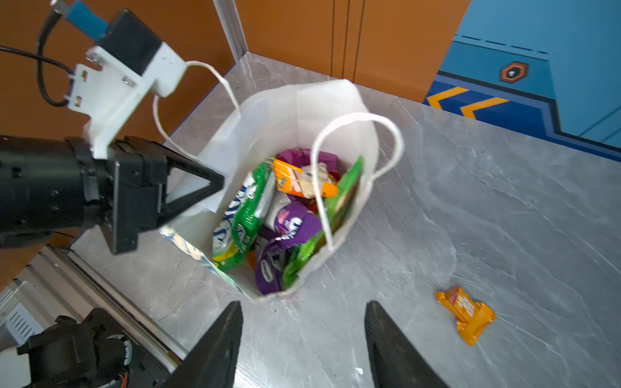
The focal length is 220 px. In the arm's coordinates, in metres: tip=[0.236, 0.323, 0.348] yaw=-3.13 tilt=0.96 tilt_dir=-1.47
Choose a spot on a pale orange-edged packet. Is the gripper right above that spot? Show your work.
Pale orange-edged packet: at (294, 182)
Spot straight below the gripper: (322, 312)
Error right in the picture ≈ -0.019 m
Error up in the picture ≈ 0.116 m
Picture right, in the arm's axes = (cos(yaw), sin(yaw)) = (cos(-3.13), sin(-3.13)) = (-1.000, -0.012)
Picture up, in the arm's axes = (-sin(yaw), cos(yaw)) = (0.012, -1.000)
Move = error right * picture right + error up * picture up = -0.019 * (-1.000, -0.012) + 0.116 * (0.012, -1.000) = (0.020, -0.116) m
Target = tip + move = (0.236, 0.323) + (0.020, -0.116) = (0.256, 0.207) m
Length of the move = sqrt(0.020^2 + (-0.116)^2) = 0.118 m
Lined up (within 0.02 m)? 0.118 >= 0.02, so no
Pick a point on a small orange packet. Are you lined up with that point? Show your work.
Small orange packet: at (475, 316)
Spot straight below the gripper: (322, 312)
Error right in the picture ≈ 0.250 m
Error up in the picture ≈ -0.006 m
Picture right, in the arm's axes = (cos(yaw), sin(yaw)) = (cos(-3.13), sin(-3.13)) = (-1.000, -0.012)
Picture up, in the arm's axes = (-sin(yaw), cos(yaw)) = (0.012, -1.000)
Move = error right * picture right + error up * picture up = 0.250 * (-1.000, -0.012) + (-0.006) * (0.012, -1.000) = (-0.250, 0.003) m
Target = tip + move = (0.236, 0.323) + (-0.250, 0.003) = (-0.014, 0.326) m
Length of the move = sqrt((-0.250)^2 + 0.003^2) = 0.250 m
Lined up (within 0.02 m)? 0.250 >= 0.02, so no
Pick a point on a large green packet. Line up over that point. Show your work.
Large green packet: at (337, 205)
Spot straight below the gripper: (322, 312)
Error right in the picture ≈ 0.027 m
Error up in the picture ≈ 0.101 m
Picture right, in the arm's axes = (cos(yaw), sin(yaw)) = (cos(-3.13), sin(-3.13)) = (-1.000, -0.012)
Picture up, in the arm's axes = (-sin(yaw), cos(yaw)) = (0.012, -1.000)
Move = error right * picture right + error up * picture up = 0.027 * (-1.000, -0.012) + 0.101 * (0.012, -1.000) = (-0.026, -0.101) m
Target = tip + move = (0.236, 0.323) + (-0.026, -0.101) = (0.210, 0.222) m
Length of the move = sqrt((-0.026)^2 + (-0.101)^2) = 0.104 m
Lined up already (within 0.02 m)? 0.104 >= 0.02, so no
